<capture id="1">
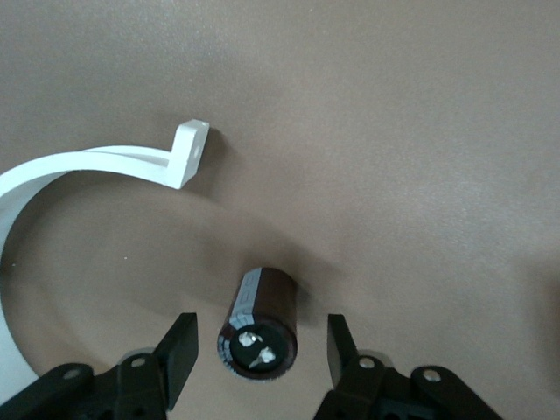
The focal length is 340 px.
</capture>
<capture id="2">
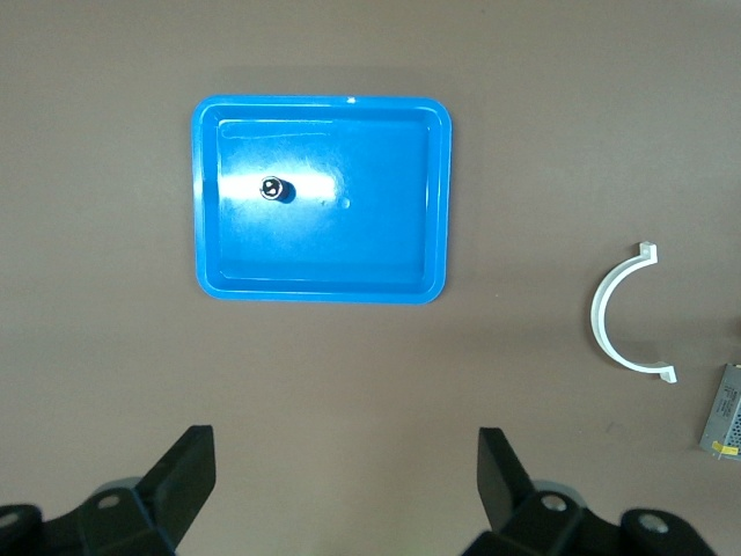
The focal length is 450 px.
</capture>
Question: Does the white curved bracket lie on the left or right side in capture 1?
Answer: left

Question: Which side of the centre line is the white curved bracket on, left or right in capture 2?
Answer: right

